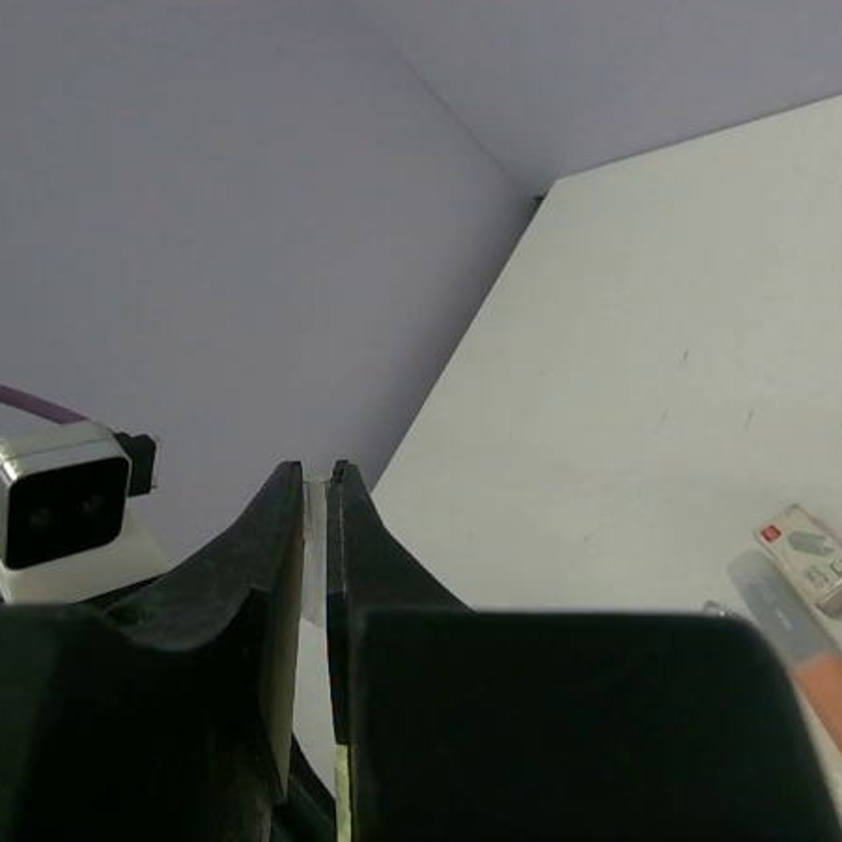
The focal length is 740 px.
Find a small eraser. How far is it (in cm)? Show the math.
Location: (829, 575)
Edges: (791, 582), (835, 538)
Apparent size = √((835 - 791)² + (582 - 538)²) = 62 px
Real size ≈ 3.2 cm
Depth = focal length · real size / apparent size = 740 · 3.2 / 62 = 38.2 cm
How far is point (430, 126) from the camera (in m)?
0.852
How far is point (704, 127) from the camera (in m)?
0.681
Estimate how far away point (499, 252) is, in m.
0.904
